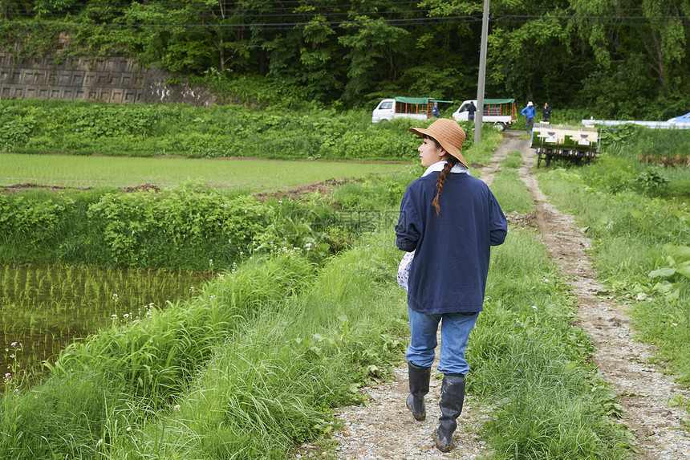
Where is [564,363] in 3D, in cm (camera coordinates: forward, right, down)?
(454, 163, 99)

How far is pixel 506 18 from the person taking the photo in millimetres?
36688

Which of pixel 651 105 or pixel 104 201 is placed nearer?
pixel 104 201

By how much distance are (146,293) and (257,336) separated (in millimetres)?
4620

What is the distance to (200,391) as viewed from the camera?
13.0 feet

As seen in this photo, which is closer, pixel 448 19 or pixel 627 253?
pixel 627 253

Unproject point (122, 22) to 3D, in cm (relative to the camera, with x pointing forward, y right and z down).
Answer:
(4022, -1464, -1361)

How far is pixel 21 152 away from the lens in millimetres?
25156

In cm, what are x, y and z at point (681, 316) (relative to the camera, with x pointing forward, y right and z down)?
(588, 324, 83)

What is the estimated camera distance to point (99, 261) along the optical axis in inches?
444

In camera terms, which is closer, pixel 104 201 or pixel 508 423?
pixel 508 423

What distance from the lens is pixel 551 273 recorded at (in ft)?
25.0

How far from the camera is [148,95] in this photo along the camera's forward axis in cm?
3659

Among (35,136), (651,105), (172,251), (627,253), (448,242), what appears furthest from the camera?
(651,105)

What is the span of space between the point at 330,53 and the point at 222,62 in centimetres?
677

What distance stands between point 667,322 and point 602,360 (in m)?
1.10

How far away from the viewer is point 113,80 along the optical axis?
37.3 m

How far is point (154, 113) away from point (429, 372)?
28418 mm

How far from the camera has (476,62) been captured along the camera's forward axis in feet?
134

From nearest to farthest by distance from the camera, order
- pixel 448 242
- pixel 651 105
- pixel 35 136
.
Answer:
pixel 448 242, pixel 35 136, pixel 651 105

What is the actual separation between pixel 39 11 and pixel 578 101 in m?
35.2

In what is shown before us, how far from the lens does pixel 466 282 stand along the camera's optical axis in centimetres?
355

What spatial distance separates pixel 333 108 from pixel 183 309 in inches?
1068
